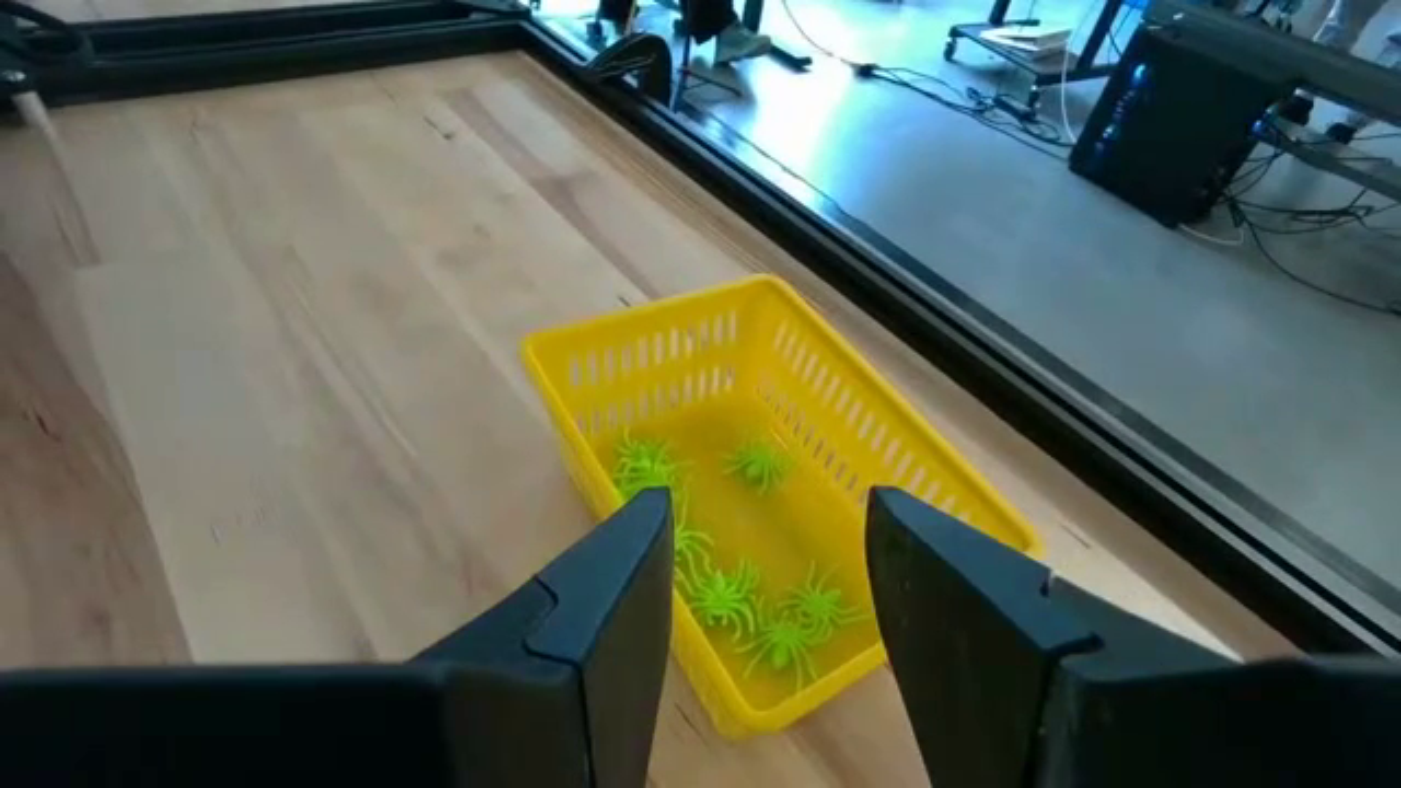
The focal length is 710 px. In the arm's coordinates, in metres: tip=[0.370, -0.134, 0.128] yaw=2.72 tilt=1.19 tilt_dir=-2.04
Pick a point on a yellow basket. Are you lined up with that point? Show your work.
Yellow basket: at (843, 416)
Where the gripper would land, going straight down: below the picture
Offset right in the picture: about 0.050 m
Offset up in the picture: about 0.128 m
Picture right, in the arm's axes = (cos(yaw), sin(yaw)) = (cos(2.72), sin(2.72)) = (-0.912, 0.409)
Picture up, in the arm's axes = (-sin(yaw), cos(yaw)) = (-0.409, -0.912)
Move = offset right * picture right + offset up * picture up = 0.050 * (-0.912, 0.409) + 0.128 * (-0.409, -0.912) = (-0.098, -0.096) m
Target = tip + move = (0.370, -0.134) + (-0.098, -0.096) = (0.272, -0.230) m
Length of the move = sqrt((-0.098)^2 + (-0.096)^2) = 0.137 m
Lined up (within 0.02 m)? 0.137 >= 0.02, so no
